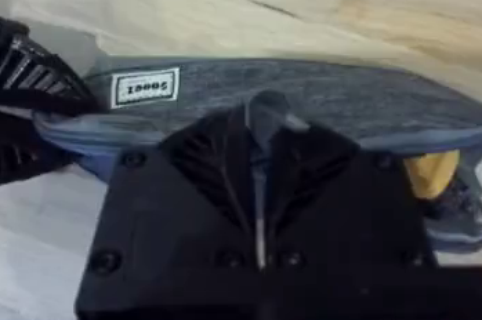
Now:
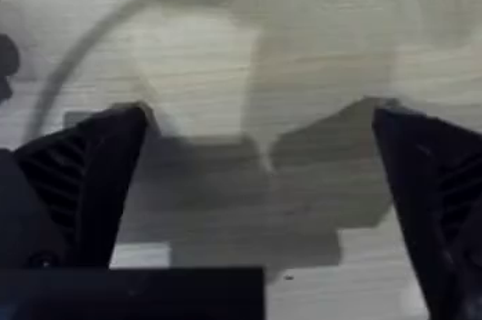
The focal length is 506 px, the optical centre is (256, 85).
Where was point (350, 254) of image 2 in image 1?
out of view
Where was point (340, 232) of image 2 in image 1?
out of view
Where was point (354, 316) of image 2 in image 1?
out of view
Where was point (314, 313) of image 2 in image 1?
out of view
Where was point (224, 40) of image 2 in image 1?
out of view
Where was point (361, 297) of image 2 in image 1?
out of view
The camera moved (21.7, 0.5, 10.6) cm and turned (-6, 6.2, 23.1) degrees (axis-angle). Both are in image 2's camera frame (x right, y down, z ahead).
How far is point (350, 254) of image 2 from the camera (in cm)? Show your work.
Match in image 1: out of view, so can't triangulate
Depth ≈ 22.4 cm
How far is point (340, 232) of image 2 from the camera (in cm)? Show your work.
Match in image 1: out of view, so can't triangulate
Depth ≈ 22.3 cm
